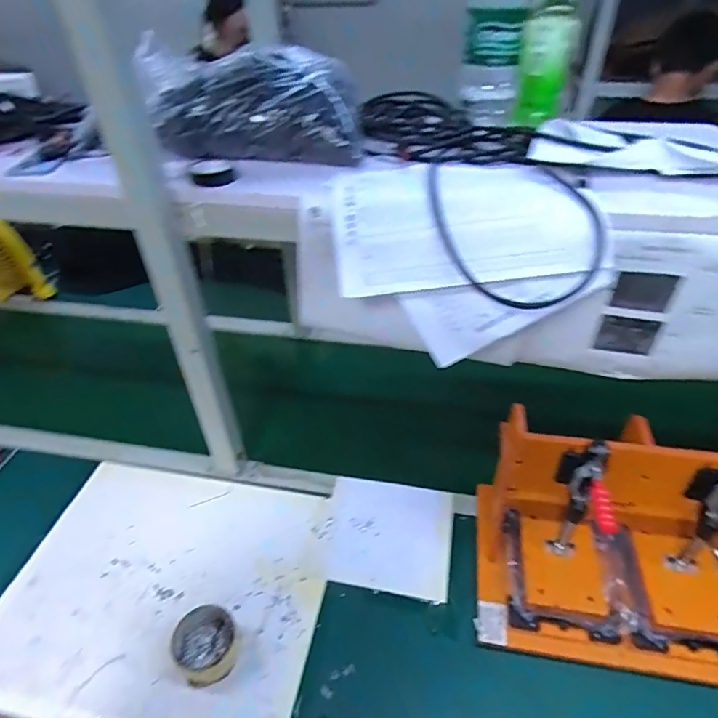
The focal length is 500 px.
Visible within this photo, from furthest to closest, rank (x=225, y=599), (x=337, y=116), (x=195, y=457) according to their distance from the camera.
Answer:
1. (x=195, y=457)
2. (x=225, y=599)
3. (x=337, y=116)

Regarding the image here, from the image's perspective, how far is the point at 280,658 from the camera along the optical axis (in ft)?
2.24

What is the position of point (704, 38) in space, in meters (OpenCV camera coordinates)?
(1.185, -1.101, 1.702)

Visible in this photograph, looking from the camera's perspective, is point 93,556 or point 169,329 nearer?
point 93,556

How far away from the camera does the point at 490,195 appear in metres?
0.59

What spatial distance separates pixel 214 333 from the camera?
4.314ft

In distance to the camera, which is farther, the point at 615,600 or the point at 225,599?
the point at 225,599

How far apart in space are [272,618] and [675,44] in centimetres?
218.0

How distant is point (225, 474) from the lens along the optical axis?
3.029 ft

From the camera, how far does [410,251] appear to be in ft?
1.85

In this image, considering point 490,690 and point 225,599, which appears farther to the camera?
point 225,599

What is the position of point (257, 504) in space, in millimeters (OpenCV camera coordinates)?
(-181, 260, 884)

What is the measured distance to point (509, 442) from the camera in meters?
0.69

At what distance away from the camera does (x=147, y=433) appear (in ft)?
4.32

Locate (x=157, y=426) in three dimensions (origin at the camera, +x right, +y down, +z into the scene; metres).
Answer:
(-0.531, 0.177, 1.306)

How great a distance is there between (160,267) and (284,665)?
3.230 feet

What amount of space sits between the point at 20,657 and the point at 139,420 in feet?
2.23

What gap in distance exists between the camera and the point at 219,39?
4.020ft

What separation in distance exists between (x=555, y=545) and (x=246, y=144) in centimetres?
71.8

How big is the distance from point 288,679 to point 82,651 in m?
0.30

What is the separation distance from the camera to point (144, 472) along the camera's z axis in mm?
946

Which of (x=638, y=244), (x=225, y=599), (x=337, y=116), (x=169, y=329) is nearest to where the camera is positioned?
(x=638, y=244)

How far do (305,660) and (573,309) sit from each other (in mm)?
585
